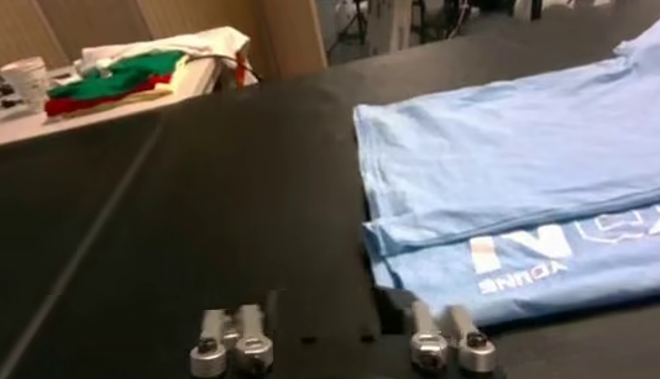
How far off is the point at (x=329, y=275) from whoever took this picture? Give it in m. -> The point at (x=329, y=275) lies at roughly 0.291 m from the camera.
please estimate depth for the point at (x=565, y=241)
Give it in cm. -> The point at (x=565, y=241) appears at a camera distance of 26.4 cm.
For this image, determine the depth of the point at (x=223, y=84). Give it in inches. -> From the viewpoint of this photo, the point at (x=223, y=84) is 46.8 in away.
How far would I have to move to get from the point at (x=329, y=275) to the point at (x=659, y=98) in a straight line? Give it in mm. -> Taking depth into account, the point at (x=329, y=275) and the point at (x=659, y=98) are 346 mm apart.
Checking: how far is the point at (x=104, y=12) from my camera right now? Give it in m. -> The point at (x=104, y=12) has a depth from the camera of 1.624 m.
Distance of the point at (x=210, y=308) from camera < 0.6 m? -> Yep.
